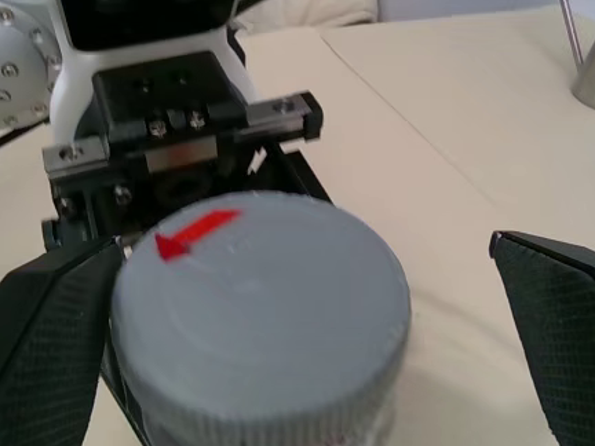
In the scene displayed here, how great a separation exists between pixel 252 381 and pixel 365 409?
0.02m

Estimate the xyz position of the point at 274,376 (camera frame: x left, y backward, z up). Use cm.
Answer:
(0.3, -7.6, -2.1)

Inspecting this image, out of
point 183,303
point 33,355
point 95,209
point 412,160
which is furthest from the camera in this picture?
point 412,160

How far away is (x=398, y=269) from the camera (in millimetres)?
94

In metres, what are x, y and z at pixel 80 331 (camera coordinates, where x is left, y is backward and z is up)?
(0.031, -0.077, -0.016)

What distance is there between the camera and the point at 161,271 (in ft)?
0.30

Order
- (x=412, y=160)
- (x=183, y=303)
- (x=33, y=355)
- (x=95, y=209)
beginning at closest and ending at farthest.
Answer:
(x=33, y=355)
(x=183, y=303)
(x=95, y=209)
(x=412, y=160)

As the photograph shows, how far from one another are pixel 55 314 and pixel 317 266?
42 millimetres

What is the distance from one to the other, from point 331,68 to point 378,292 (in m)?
0.53

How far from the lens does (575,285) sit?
0.262 ft

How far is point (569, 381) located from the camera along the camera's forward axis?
8.1 centimetres

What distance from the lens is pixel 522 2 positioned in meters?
0.83

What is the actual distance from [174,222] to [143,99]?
52mm

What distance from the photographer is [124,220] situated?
146mm

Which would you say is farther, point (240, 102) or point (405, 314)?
point (240, 102)

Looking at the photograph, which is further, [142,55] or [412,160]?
[412,160]

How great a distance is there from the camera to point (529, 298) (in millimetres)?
92

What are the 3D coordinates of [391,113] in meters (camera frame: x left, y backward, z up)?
(-0.089, -0.523, 0.105)

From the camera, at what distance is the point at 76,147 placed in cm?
13.6

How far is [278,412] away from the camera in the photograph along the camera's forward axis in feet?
0.24

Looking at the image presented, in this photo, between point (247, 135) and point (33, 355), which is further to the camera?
point (247, 135)

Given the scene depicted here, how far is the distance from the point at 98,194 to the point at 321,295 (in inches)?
3.10
